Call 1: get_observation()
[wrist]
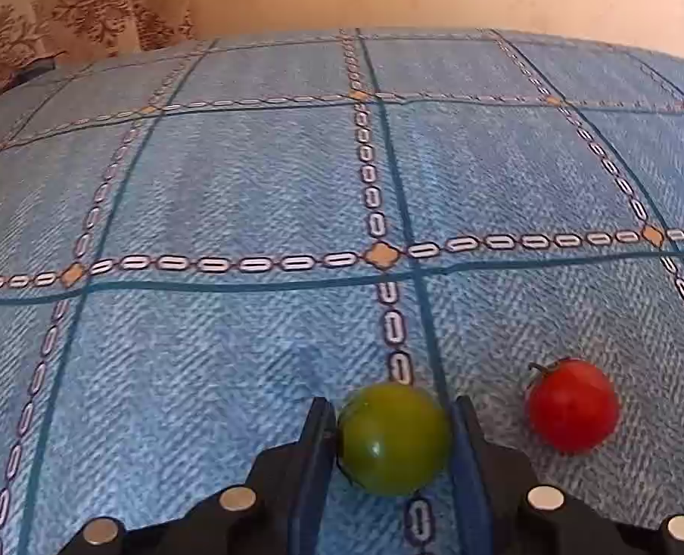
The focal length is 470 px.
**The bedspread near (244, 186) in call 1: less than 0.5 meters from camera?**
Yes.

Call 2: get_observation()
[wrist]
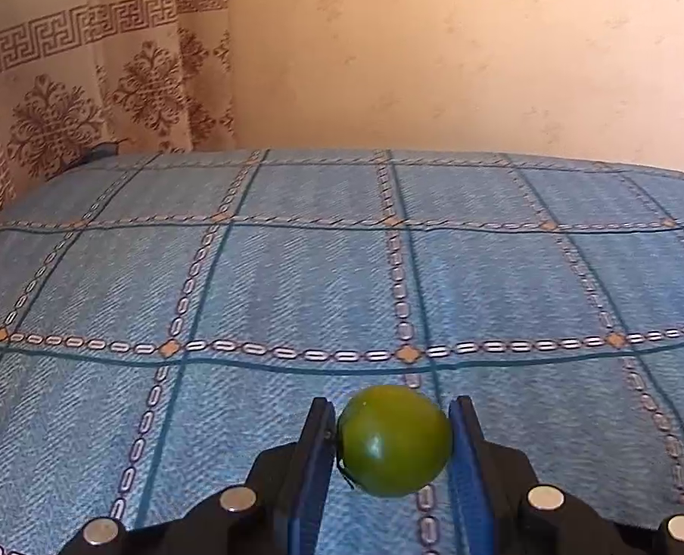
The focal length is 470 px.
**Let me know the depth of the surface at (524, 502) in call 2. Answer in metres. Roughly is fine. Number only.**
0.07

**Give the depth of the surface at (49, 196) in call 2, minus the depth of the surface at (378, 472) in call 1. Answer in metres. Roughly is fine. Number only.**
0.28

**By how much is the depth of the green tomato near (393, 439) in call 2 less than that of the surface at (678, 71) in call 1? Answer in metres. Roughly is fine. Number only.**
0.22

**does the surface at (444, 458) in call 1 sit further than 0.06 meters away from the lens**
Yes.

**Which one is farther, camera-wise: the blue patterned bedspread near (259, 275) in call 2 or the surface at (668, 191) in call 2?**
surface at (668, 191) in call 2

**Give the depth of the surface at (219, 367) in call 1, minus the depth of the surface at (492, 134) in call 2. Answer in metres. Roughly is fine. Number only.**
-0.87

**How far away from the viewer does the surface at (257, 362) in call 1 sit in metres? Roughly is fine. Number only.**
0.14

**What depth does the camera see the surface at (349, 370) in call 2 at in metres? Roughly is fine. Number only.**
0.23

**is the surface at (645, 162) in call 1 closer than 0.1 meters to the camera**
No.

